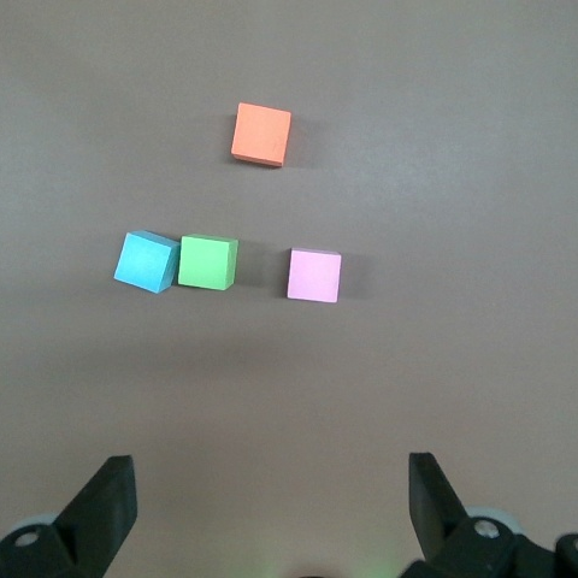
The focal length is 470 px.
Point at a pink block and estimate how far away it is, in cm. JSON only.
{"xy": [316, 270], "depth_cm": 57.8}
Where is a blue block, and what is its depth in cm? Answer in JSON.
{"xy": [149, 258], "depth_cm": 57.5}
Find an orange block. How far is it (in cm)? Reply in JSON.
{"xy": [261, 129], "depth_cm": 55.2}
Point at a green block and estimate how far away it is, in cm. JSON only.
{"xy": [208, 258], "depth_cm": 57.4}
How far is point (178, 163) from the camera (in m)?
0.615
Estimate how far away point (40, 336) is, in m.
0.654
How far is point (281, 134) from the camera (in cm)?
55.2
